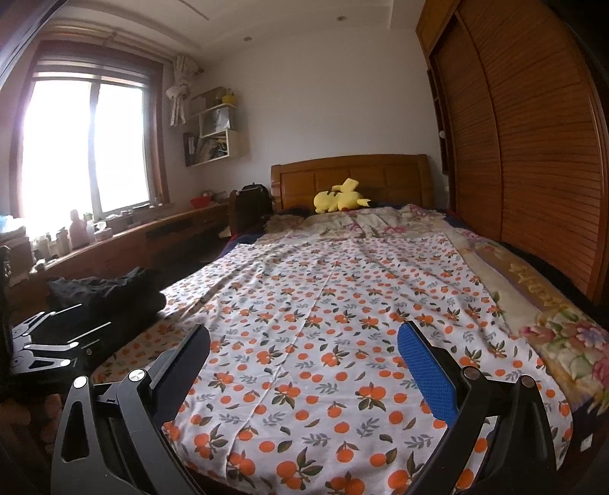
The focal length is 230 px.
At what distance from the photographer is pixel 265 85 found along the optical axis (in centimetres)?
190.8

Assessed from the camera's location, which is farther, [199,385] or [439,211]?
[439,211]

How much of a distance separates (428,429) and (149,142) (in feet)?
8.412

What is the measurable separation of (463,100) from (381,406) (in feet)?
5.495

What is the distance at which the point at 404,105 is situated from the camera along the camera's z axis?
1704 mm

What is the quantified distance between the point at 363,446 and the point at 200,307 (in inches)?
24.56

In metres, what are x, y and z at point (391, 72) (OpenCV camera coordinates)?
(0.832, -1.792, 1.601)

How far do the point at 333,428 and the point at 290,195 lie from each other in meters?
2.039

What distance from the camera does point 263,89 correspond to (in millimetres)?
1924

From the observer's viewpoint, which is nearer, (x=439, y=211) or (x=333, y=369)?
(x=333, y=369)

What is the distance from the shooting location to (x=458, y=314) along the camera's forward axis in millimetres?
470

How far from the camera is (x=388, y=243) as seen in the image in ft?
3.618

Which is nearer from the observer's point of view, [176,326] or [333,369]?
[333,369]

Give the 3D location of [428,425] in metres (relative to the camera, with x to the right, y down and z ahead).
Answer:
(0.165, 0.223, 0.222)

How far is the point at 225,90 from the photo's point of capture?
1881mm

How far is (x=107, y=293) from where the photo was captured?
0.454 m

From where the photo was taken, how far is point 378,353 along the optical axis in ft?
1.352

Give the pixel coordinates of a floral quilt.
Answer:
(533, 297)
